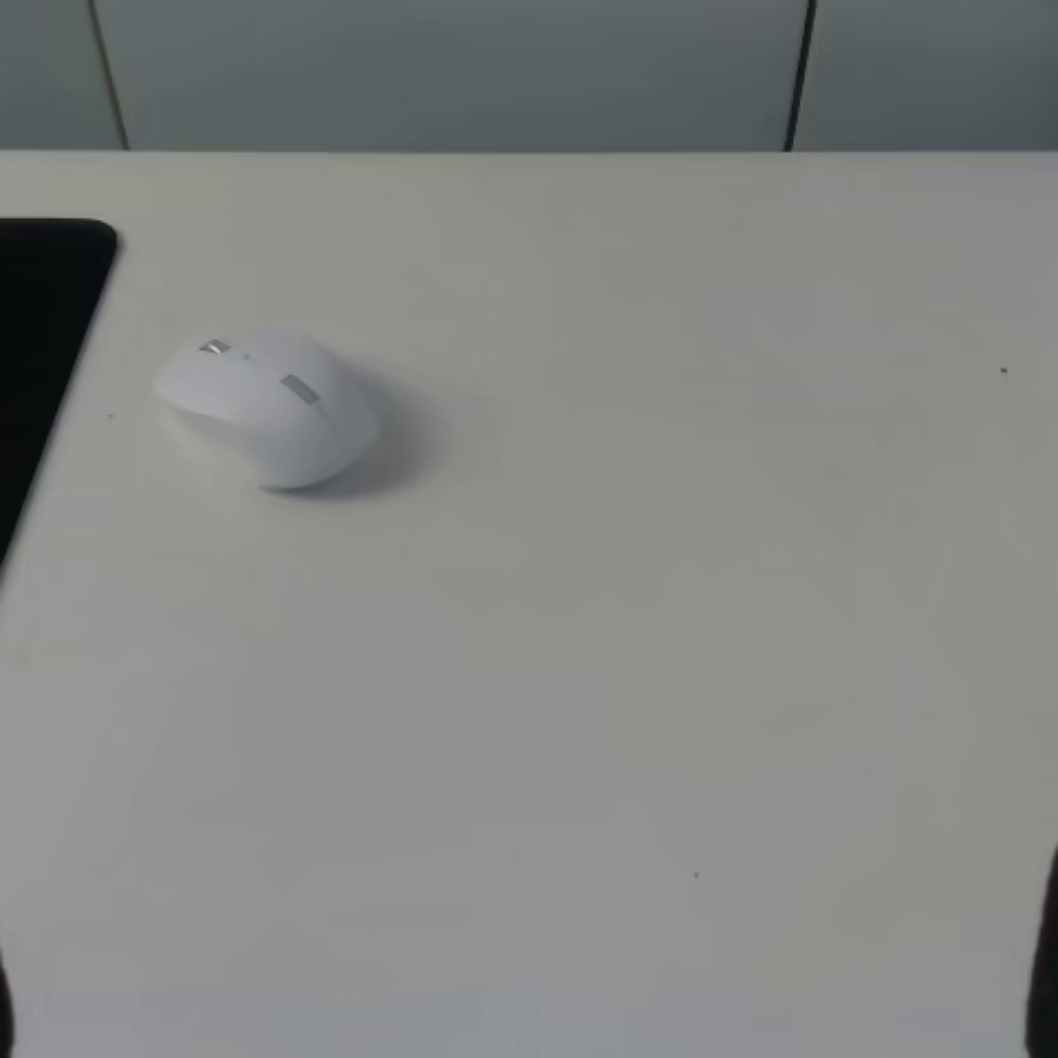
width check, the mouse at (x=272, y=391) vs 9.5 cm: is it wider No.
